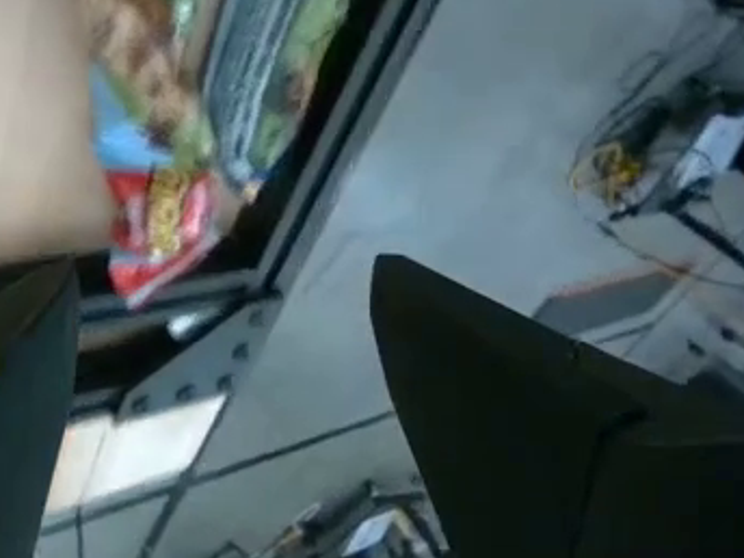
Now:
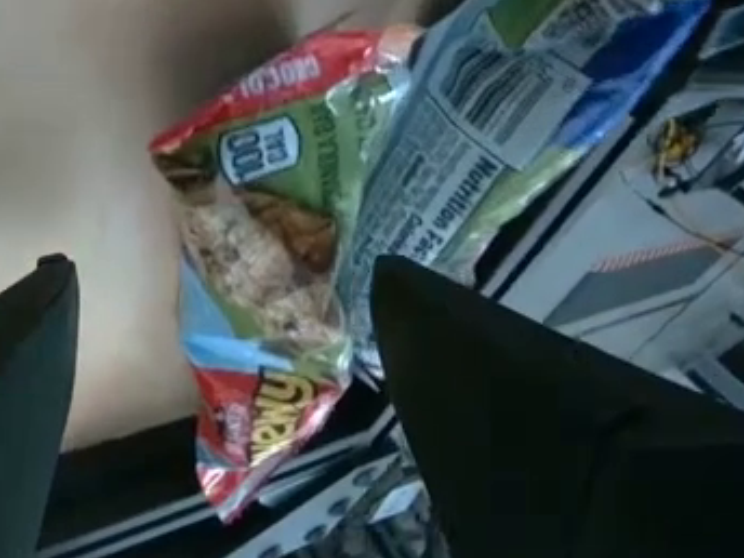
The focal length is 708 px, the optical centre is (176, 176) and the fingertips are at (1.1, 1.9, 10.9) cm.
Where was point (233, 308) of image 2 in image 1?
[119, 81]
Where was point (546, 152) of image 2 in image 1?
out of view
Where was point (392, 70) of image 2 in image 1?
out of view
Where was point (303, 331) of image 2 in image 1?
[167, 96]
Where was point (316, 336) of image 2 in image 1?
[177, 102]
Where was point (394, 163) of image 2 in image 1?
[243, 6]
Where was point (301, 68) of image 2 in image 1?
out of view
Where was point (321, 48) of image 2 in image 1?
out of view
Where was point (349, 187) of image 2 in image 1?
out of view
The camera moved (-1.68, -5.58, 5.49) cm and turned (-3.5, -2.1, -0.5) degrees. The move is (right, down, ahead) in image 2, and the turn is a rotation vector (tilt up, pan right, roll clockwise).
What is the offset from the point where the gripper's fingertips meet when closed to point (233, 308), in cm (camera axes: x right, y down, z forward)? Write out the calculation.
Same point in image 1: (119, 81)
Lens distortion: small
Without the rotation = (119, 81) rotated by (3.5, 2.1, 0.5) degrees = (146, 36)
Disparity in y = 36 - 308 = -272 px
Pixels from centre = 36 - 176 = -140 px
Depth = (focal length * move down - pixels from centre * move ahead) / disparity = (708 * (-5.58) - (-140) * 5.49) / (-272) = (-3950.64 - (-768.6)) / (-272) = -3182.04 / (-272) = 11.7 cm
Right of the camera = (x - centre x) * depth / focal length = (233 - 176) * 11.7 / 708 = 0.9 cm
Down from the camera = (y - centre y) * depth / focal length = (308 - 176) * 11.7 / 708 = 2.2 cm
From the fingertips = (right, down, depth) - fingertips = (0.9, 2.2, 11.7) - (1.1, 1.9, 10.9) = (-0.2, 0.3, 0.8) cm
Between the fingers? maybe
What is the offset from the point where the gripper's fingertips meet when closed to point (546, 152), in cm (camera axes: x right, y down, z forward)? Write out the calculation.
Same point in image 1: out of view, so can't triangulate
Depth by eye ≈ 11.5 cm
Right of the camera = (x - centre x) * depth / focal length = (546 - 176) * 11.5 / 708 = 6.0 cm
Down from the camera = (y - centre y) * depth / focal length = (152 - 176) * 11.5 / 708 = -0.4 cm
From the fingertips = (right, down, depth) - fingertips = (6.0, -0.4, 11.5) - (1.1, 1.9, 10.9) = (4.9, -2.3, 0.6) cm
Between the fingers? no
